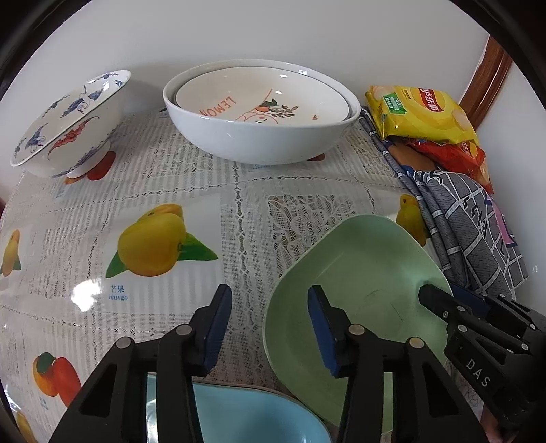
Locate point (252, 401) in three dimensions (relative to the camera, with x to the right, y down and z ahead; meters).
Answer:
(-0.009, 0.081, 0.080)

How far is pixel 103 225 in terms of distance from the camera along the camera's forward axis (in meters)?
0.142

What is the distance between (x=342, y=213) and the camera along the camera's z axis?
0.178 m

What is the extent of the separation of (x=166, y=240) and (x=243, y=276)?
0.062 meters

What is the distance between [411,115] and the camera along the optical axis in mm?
198

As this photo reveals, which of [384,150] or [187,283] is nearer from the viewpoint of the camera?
[187,283]

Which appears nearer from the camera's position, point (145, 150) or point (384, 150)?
point (145, 150)

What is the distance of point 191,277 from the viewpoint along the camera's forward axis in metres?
0.136

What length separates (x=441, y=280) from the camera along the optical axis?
12.7 centimetres

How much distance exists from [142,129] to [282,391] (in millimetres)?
314

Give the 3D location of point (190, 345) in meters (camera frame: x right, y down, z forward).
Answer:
(-0.031, 0.042, 0.070)

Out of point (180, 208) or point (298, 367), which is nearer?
point (298, 367)

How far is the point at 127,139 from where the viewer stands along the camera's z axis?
20.0 centimetres

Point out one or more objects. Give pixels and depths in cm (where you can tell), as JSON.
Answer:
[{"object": "smaller bowl marked LEMON", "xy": [263, 98], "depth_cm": 23.3}, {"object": "large white bowl", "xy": [263, 136], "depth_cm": 13.0}, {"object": "green plate", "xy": [362, 283], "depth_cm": 14.6}, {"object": "blue-patterned bowl", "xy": [68, 125]}, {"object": "blue plate", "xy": [246, 416], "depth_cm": 8.5}, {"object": "desk", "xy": [191, 211], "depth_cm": 15.5}]

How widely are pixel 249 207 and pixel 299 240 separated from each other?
4.8 centimetres

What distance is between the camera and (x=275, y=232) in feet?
0.525

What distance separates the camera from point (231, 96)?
0.726 ft
